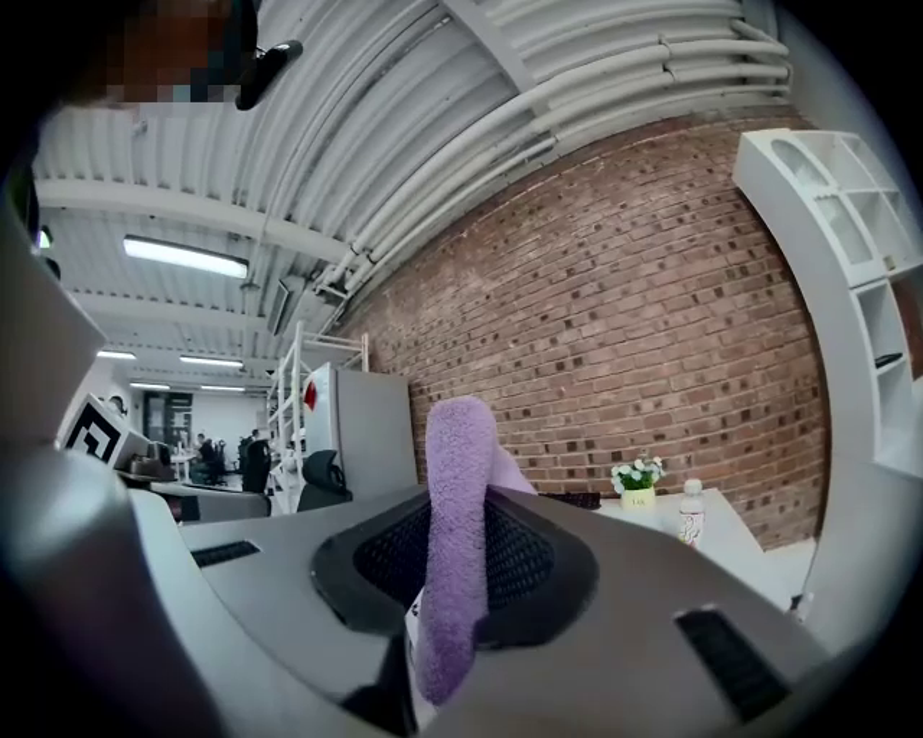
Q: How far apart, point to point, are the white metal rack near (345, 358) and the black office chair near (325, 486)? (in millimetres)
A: About 1394 mm.
